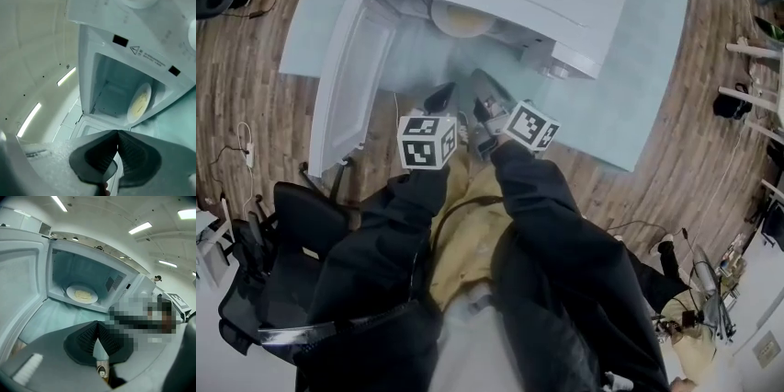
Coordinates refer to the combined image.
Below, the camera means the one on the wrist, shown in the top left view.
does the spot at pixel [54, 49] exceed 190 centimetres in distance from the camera yes
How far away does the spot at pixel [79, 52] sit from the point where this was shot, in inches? 4.8 inches
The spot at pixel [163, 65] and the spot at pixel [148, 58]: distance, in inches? 1.1 inches
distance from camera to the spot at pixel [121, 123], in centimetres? 32.7 centimetres
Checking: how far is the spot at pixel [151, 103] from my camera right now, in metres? 0.180 metres
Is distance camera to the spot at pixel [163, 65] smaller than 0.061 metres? no
